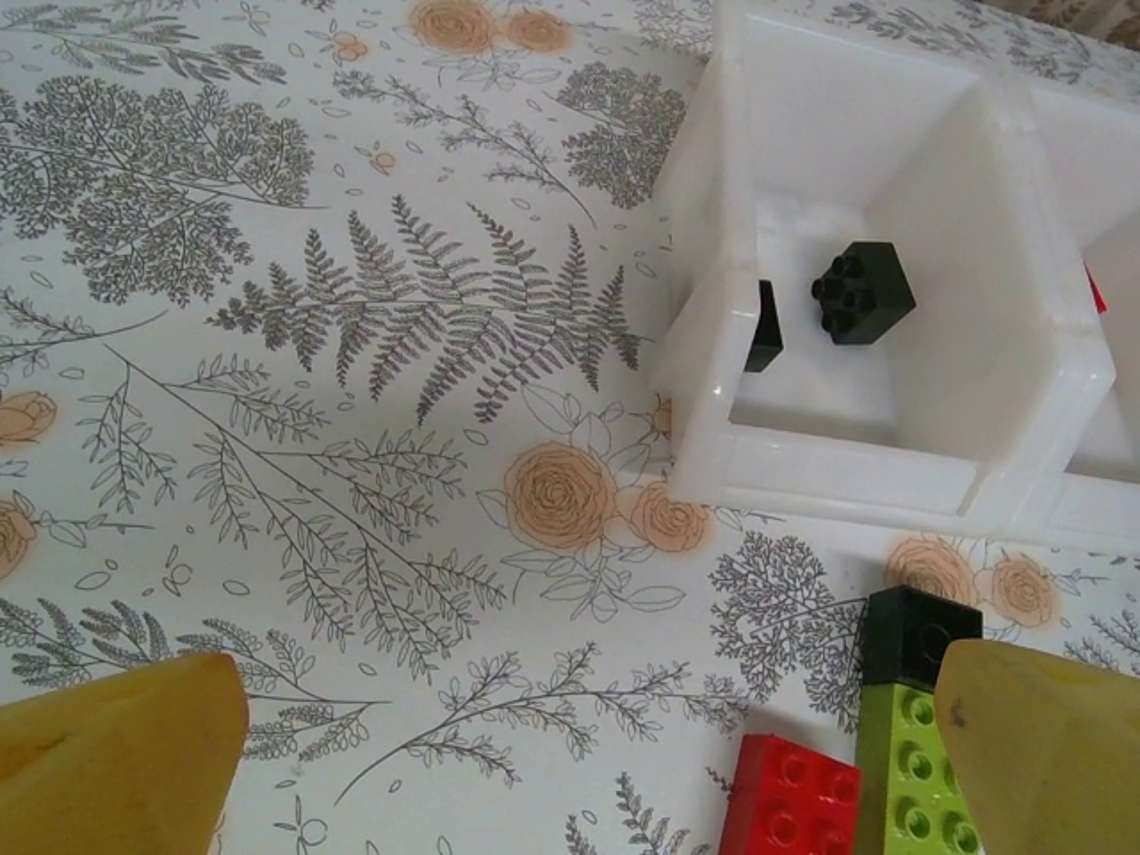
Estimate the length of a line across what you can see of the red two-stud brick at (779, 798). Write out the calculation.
True size: about 3.6 cm
Endpoints: (733, 793), (857, 807)
Size in the image = sqrt((857 - 733)^2 + (807 - 793)^2) = 125 px
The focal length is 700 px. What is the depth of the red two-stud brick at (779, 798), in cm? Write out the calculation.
Distance = focal length * true size / size in the image = 700 * 3.6 / 125 = 20.2 cm
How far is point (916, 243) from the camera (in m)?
0.294
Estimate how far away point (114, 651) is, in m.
0.198
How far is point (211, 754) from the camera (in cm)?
8.8
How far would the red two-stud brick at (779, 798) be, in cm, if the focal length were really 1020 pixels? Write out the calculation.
Distance = focal length * true size / size in the image = 1020 * 3.6 / 125 = 29.4 cm
